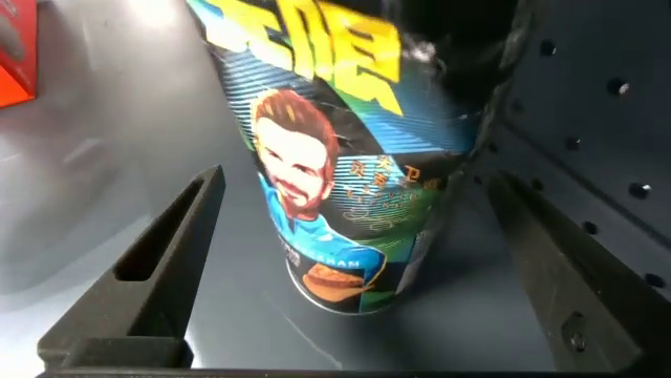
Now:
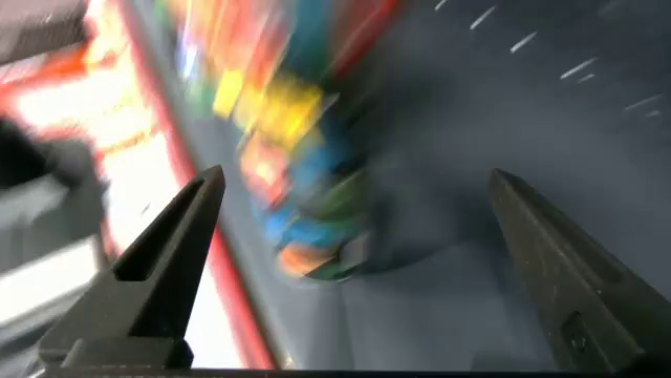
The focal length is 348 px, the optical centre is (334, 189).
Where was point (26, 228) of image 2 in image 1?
out of view
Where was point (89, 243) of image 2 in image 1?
out of view
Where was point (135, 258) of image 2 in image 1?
on the gripper
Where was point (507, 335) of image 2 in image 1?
out of view
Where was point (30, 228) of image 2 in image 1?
out of view
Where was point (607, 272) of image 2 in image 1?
on the gripper
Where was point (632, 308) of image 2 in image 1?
on the gripper
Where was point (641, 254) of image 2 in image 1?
out of view
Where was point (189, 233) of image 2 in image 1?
on the gripper
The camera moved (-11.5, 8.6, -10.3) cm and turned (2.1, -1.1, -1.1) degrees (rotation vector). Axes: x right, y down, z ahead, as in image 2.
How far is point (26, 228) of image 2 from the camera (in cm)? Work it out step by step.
Match in image 1: out of view, so can't triangulate
Depth ≈ 40.6 cm
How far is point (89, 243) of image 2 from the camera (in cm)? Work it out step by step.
Match in image 1: out of view, so can't triangulate
Depth ≈ 38.5 cm
